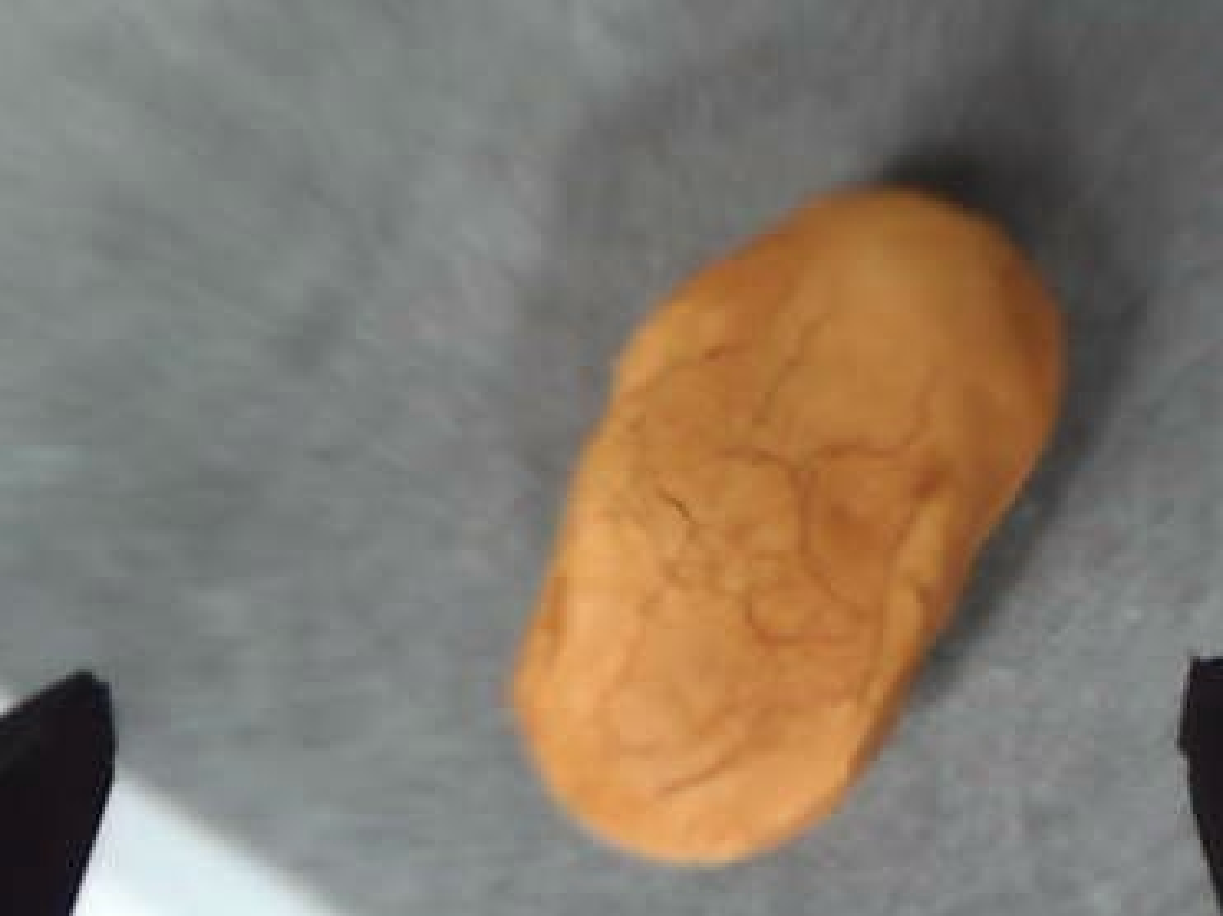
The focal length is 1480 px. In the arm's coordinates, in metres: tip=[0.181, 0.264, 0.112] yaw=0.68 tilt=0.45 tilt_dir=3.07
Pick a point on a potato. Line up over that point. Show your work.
Potato: pixel (822, 433)
Going straight down, the gripper lands at: (799, 587)
Gap right in the picture ≈ 0.002 m
Gap up in the picture ≈ 0.019 m
Picture right, in the arm's axes = (cos(yaw), sin(yaw)) = (cos(0.68), sin(0.68)) = (0.778, 0.629)
Picture up, in the arm's axes = (-sin(yaw), cos(yaw)) = (-0.629, 0.778)
Move = gap right × picture right + gap up × picture up = 0.002 × (0.778, 0.629) + 0.019 × (-0.629, 0.778) = (-0.010, 0.016) m
New position = tip + move = (0.181, 0.264) + (-0.010, 0.016) = (0.171, 0.280) m
Distance to move = √((-0.010)² + 0.016²) = 0.019 m
Already lined up (within 0.02 m)? 0.019 < 0.02, so yes
